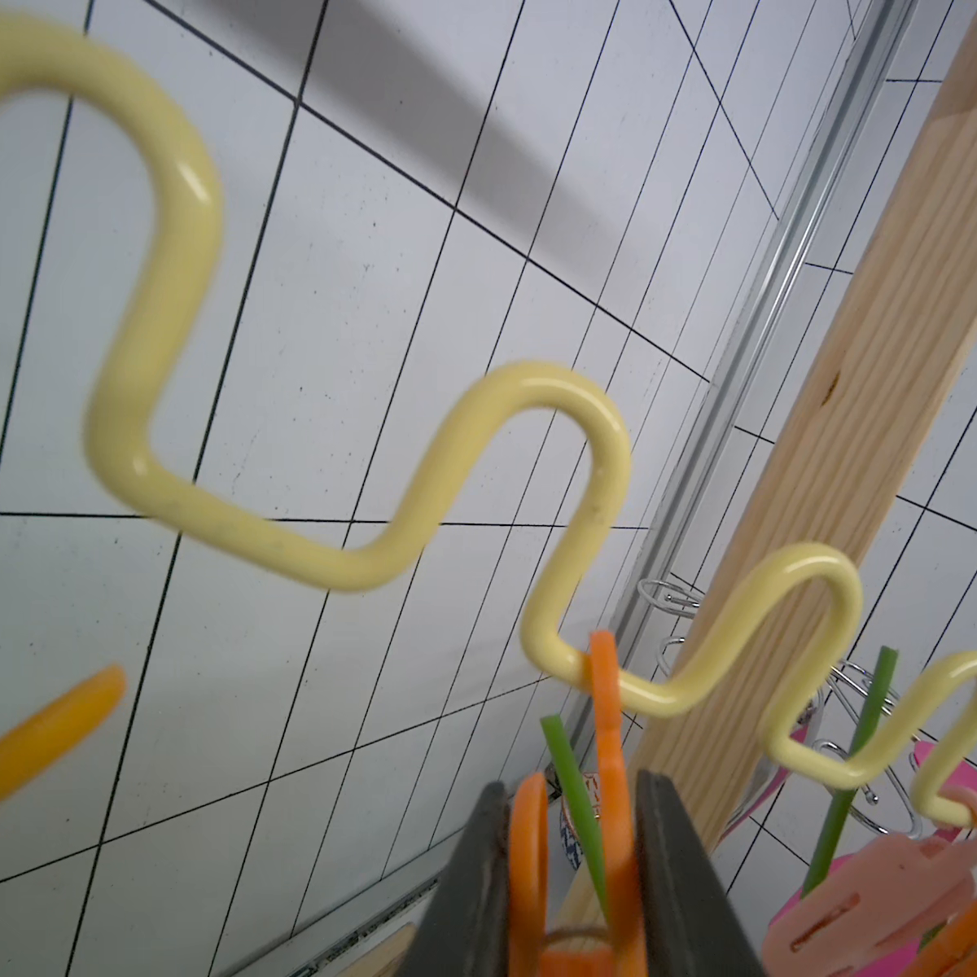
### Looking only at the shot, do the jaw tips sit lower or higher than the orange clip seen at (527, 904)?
higher

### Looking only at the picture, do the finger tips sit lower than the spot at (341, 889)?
no

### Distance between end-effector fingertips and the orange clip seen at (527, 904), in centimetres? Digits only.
2.2

